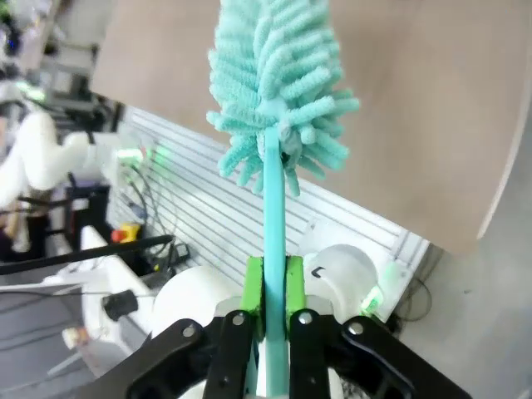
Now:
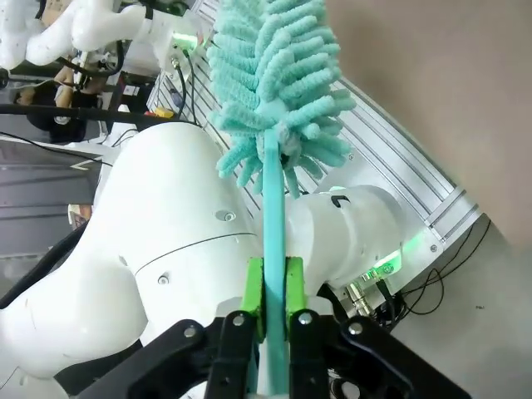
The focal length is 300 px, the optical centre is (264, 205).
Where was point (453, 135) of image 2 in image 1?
[389, 194]
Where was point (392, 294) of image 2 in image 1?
[384, 322]
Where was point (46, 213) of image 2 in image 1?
[32, 340]
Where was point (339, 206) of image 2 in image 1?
[319, 276]
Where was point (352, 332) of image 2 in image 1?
on the gripper
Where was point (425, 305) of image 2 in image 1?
[416, 311]
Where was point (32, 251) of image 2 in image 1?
[32, 379]
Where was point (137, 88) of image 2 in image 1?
[86, 200]
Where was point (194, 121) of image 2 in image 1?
[161, 229]
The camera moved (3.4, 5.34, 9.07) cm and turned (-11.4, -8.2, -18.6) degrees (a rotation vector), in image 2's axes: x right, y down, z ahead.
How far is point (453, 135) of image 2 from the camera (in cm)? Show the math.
In image 1: (389, 194)
Lens distortion: too large to triangulate
Depth ≈ 28.0 cm
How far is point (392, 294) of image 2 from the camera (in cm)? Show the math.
In image 1: (384, 322)
Lens distortion: too large to triangulate
Depth ≈ 44.8 cm
